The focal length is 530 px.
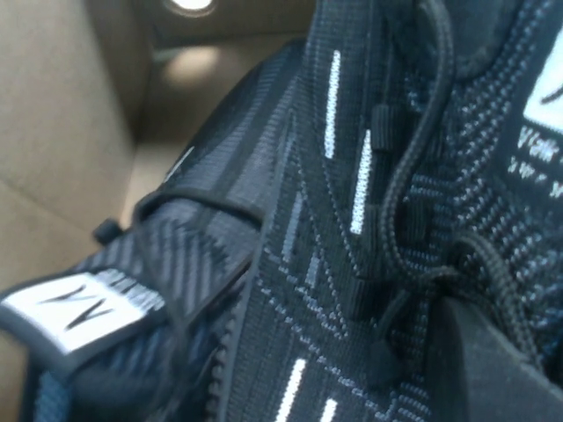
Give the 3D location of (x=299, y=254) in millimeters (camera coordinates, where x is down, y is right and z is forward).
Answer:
(8, 5, 135)

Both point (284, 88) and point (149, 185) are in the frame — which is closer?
point (284, 88)

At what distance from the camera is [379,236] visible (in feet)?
0.40

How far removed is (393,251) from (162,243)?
9.7cm

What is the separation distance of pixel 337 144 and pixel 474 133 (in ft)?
0.11

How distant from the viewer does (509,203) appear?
0.331 feet

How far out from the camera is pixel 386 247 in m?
0.12

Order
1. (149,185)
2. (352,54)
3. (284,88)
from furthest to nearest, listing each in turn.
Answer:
(149,185) > (284,88) > (352,54)

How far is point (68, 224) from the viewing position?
23.1cm

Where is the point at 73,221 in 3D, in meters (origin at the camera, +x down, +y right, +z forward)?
(-0.001, -0.090, 0.235)

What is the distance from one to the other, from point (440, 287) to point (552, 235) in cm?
2.9

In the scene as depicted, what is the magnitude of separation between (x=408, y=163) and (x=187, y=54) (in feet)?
0.74

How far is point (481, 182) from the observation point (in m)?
0.11

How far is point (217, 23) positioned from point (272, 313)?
205 mm

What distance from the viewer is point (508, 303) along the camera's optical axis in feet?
0.31

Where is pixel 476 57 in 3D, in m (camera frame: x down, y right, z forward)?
(-0.032, 0.038, 0.104)

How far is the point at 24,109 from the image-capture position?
0.666ft

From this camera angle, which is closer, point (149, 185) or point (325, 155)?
point (325, 155)

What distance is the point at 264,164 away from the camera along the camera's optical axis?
0.21m

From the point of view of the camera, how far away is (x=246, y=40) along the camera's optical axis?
0.30 meters

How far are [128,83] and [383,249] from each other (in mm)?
210

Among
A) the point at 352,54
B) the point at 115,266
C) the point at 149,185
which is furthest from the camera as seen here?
the point at 149,185
